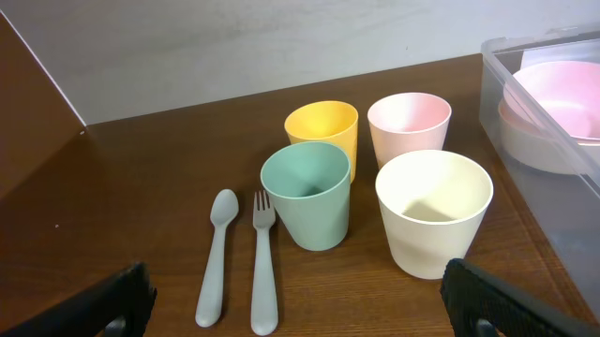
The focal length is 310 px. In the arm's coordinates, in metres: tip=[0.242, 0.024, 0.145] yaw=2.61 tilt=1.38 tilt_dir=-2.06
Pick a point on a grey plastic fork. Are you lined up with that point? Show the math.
Grey plastic fork: at (263, 315)
Going straight down, the gripper lands: below the image
Error right in the image ~ -0.060 m
Error up in the image ~ 0.069 m
Image right, in the arm's axes = (cos(yaw), sin(yaw)) = (cos(2.61), sin(2.61)) = (-0.862, 0.507)
Image up, in the arm's axes = (-sin(yaw), cos(yaw)) = (-0.507, -0.862)
Move = error right * image right + error up * image up = -0.060 * (-0.862, 0.507) + 0.069 * (-0.507, -0.862) = (0.017, -0.090) m
Goal = tip + move = (0.242, 0.024) + (0.017, -0.090) = (0.259, -0.066) m
Distance to move = sqrt(0.017**2 + (-0.090)**2) = 0.092 m
Lined up (within 0.02 m)? 0.092 >= 0.02, so no
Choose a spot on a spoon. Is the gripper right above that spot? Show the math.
Spoon: at (226, 207)
Going straight down, the gripper lands: below the image
Error right in the image ~ -0.119 m
Error up in the image ~ 0.202 m
Image right, in the arm's axes = (cos(yaw), sin(yaw)) = (cos(2.61), sin(2.61)) = (-0.862, 0.507)
Image up, in the arm's axes = (-sin(yaw), cos(yaw)) = (-0.507, -0.862)
Move = error right * image right + error up * image up = -0.119 * (-0.862, 0.507) + 0.202 * (-0.507, -0.862) = (0.000, -0.234) m
Goal = tip + move = (0.242, 0.024) + (0.000, -0.234) = (0.242, -0.210) m
Distance to move = sqrt(0.000**2 + (-0.234)**2) = 0.234 m
Lined up (within 0.02 m)? 0.234 >= 0.02, so no
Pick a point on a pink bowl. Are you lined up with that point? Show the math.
Pink bowl: at (561, 82)
Going straight down, the gripper lands: below the image
Error right in the image ~ 0.280 m
Error up in the image ~ 0.279 m
Image right, in the arm's axes = (cos(yaw), sin(yaw)) = (cos(2.61), sin(2.61)) = (-0.862, 0.507)
Image up, in the arm's axes = (-sin(yaw), cos(yaw)) = (-0.507, -0.862)
Move = error right * image right + error up * image up = 0.280 * (-0.862, 0.507) + 0.279 * (-0.507, -0.862) = (-0.383, -0.099) m
Goal = tip + move = (0.242, 0.024) + (-0.383, -0.099) = (-0.141, -0.075) m
Distance to move = sqrt((-0.383)**2 + (-0.099)**2) = 0.396 m
Lined up (within 0.02 m)? 0.396 >= 0.02, so no
